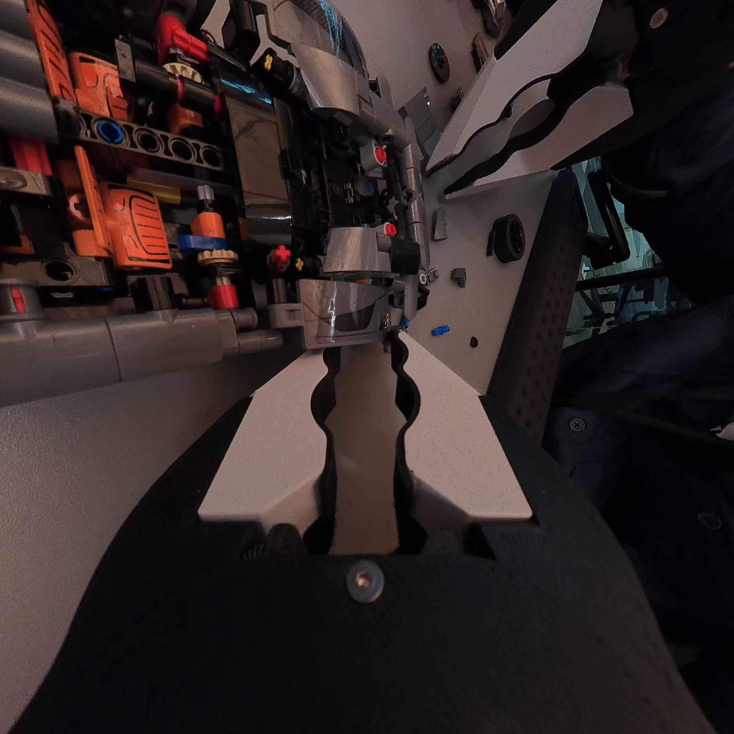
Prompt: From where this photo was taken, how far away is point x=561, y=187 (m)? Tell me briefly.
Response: Estimated at 0.384 m.

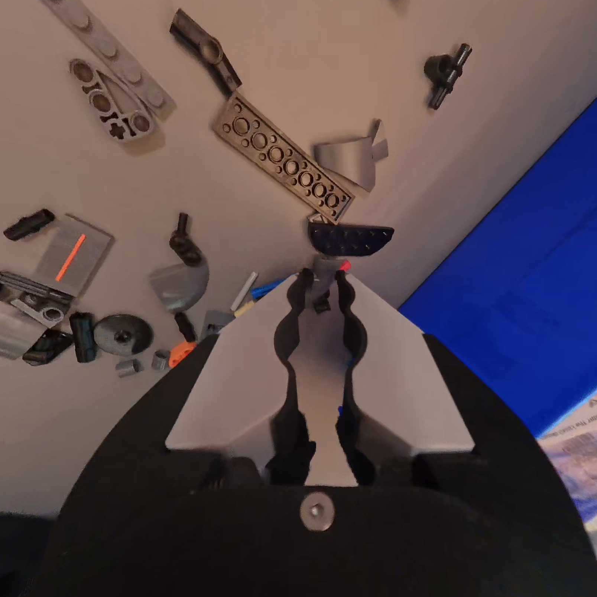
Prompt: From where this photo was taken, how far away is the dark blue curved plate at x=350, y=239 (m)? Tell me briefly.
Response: Estimated at 0.152 m.

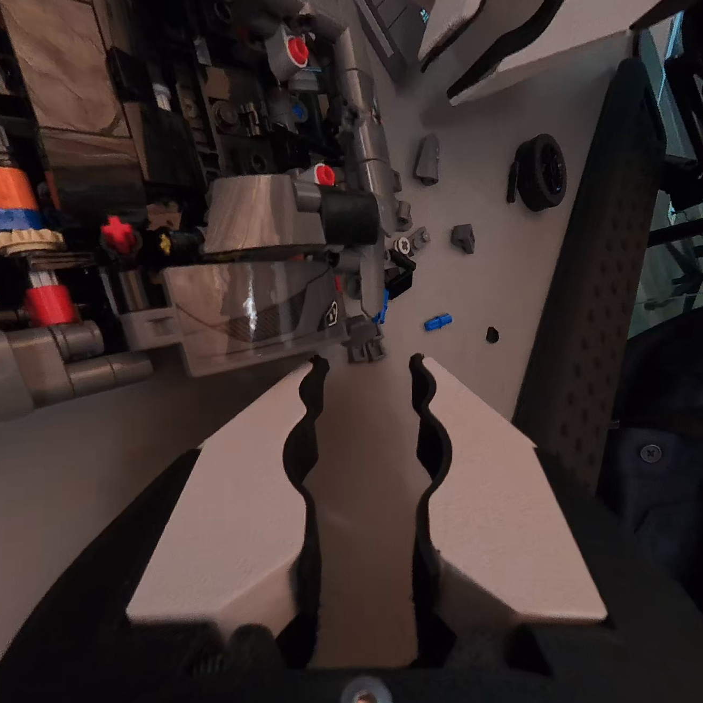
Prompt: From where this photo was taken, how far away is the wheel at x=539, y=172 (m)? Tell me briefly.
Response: Estimated at 0.271 m.

